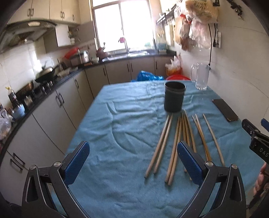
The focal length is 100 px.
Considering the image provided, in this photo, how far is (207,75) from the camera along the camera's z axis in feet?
1.514

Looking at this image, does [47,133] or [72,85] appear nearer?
[47,133]

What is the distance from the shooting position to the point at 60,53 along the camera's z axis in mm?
1346

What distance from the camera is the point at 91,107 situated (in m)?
0.478

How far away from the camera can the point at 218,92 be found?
564 mm

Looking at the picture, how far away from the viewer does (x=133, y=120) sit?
374 millimetres

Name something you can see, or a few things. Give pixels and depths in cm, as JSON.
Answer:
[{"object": "holder", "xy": [174, 97], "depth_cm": 34.0}]

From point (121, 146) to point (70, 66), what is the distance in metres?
1.910

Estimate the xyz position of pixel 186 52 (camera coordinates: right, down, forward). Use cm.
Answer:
(61.9, -69.4, 95.1)

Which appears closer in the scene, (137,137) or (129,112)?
(137,137)

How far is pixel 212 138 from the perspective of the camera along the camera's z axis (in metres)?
0.254

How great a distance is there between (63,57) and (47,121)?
146.5 cm

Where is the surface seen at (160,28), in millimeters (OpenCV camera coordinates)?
(480, -1482, 1342)

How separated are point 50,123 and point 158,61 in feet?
5.158

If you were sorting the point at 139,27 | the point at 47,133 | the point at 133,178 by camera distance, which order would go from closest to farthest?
1. the point at 133,178
2. the point at 47,133
3. the point at 139,27

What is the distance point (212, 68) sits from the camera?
57.5 centimetres

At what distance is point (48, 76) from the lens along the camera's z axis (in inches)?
33.98

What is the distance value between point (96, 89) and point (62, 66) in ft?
2.611
